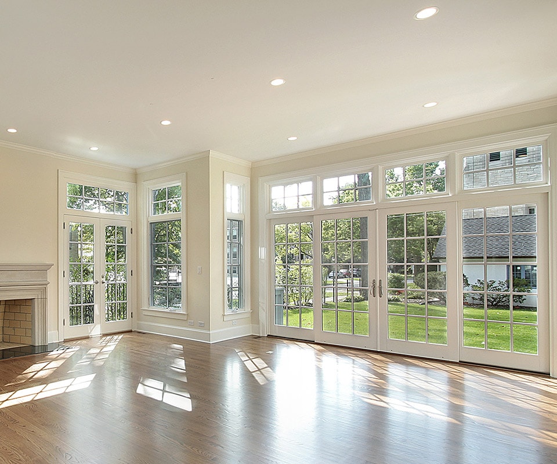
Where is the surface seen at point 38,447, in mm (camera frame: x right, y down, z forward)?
(-1671, 1498, 2910)

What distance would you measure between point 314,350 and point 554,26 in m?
4.63

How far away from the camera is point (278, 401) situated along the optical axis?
3.84 m

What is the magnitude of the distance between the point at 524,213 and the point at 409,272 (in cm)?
156

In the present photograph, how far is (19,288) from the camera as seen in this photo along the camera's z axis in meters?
6.11

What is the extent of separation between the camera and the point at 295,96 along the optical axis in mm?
4582

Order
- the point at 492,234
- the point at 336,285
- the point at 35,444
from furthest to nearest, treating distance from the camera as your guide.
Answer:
the point at 336,285, the point at 492,234, the point at 35,444

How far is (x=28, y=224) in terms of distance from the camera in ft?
21.1

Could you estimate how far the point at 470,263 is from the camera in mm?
5273

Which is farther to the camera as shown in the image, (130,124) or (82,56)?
(130,124)

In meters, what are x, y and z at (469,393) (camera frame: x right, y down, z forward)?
(1.85, 1.56, 4.04)

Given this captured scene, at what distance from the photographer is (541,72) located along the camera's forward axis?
4059 millimetres

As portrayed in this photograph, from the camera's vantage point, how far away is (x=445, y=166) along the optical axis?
18.2 feet

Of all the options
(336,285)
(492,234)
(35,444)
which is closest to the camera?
(35,444)

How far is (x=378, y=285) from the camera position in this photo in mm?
5977

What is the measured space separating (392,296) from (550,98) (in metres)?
3.06

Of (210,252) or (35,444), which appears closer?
(35,444)

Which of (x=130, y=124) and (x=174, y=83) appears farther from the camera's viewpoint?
(x=130, y=124)

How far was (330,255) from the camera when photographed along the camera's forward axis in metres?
6.56

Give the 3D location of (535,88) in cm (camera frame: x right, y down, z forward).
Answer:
(274, -153, 446)

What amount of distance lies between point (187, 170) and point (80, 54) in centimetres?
361

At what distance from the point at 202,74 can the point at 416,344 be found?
4282 millimetres

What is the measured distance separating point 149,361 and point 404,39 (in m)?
4.64
